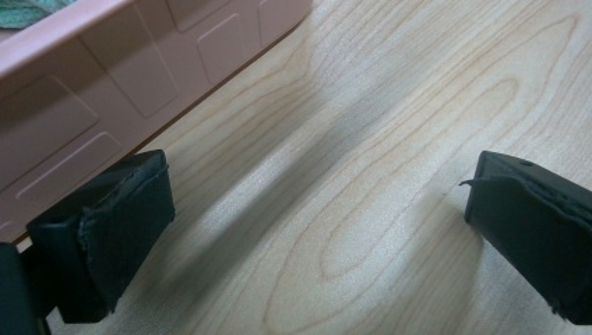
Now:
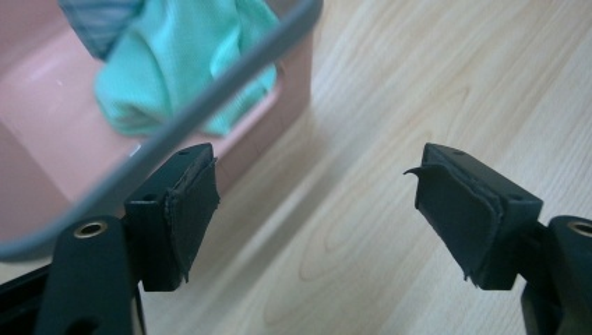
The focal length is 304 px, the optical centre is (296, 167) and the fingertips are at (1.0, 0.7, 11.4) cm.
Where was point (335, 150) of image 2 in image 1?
[351, 92]
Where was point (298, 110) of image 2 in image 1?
[290, 23]
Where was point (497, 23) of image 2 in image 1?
out of view
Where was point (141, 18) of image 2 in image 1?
out of view
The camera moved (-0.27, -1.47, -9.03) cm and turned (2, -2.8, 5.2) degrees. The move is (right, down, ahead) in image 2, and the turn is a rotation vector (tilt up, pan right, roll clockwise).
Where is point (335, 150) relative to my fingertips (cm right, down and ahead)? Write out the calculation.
Match in image 1: (351, 92)
Lens distortion: small
Corrected for the turn = (351, 92) rotated by (-2, 2.8, -5.2) degrees = (359, 97)
Shift in y = 97 - 150 = -53 px
Pixels from centre = 97 - 167 = -70 px
Depth = (focal length · move down - pixels from centre · move ahead) / shift = (304 · (-1.47) - (-70) · (-9.03)) / (-53) = (-446.88 - 632.1) / (-53) = -1078.98 / (-53) = 20.4 cm
Right of the camera = (x - centre x) · depth / focal length = (335 - 296) · 20.4 / 304 = 2.6 cm
Down from the camera = (y - centre y) · depth / focal length = (150 - 167) · 20.4 / 304 = -1.1 cm
Offset = (right, down, depth) - fingertips = (2.6, -1.1, 20.4) - (1.0, 0.7, 11.4) = (1.6, -1.8, 9.0) cm
Is that point where the fingertips would close? no
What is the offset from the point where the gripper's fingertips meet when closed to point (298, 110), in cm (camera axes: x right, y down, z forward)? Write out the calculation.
Match in image 1: (290, 23)
Lens distortion: small
Corrected for the turn = (290, 23) rotated by (-2, 2.8, -5.2) degrees = (292, 36)
Shift in y = 36 - 110 = -74 px
Pixels from centre = 36 - 167 = -131 px
Depth = (focal length · move down - pixels from centre · move ahead) / shift = (304 · (-1.47) - (-131) · (-9.03)) / (-74) = (-446.88 - 1182.93) / (-74) = -1629.81 / (-74) = 22.0 cm
Right of the camera = (x - centre x) · depth / focal length = (298 - 296) · 22.0 / 304 = 0.1 cm
Down from the camera = (y - centre y) · depth / focal length = (110 - 167) · 22.0 / 304 = -4.1 cm
Offset = (right, down, depth) - fingertips = (0.1, -4.1, 22.0) - (1.0, 0.7, 11.4) = (-0.9, -4.8, 10.6) cm
Is that point where the fingertips would close? no
